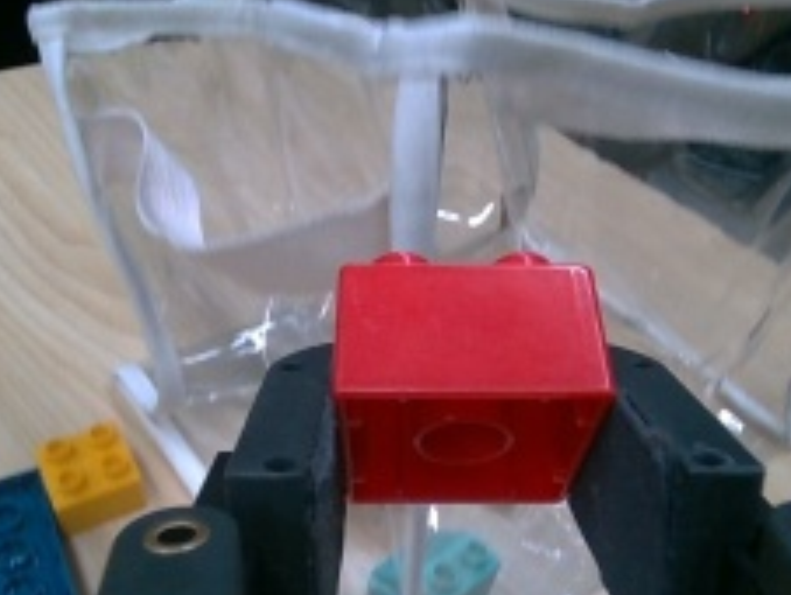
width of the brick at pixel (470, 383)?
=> approx. 3.3 centimeters
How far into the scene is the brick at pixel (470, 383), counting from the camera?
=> approx. 9.0 centimeters
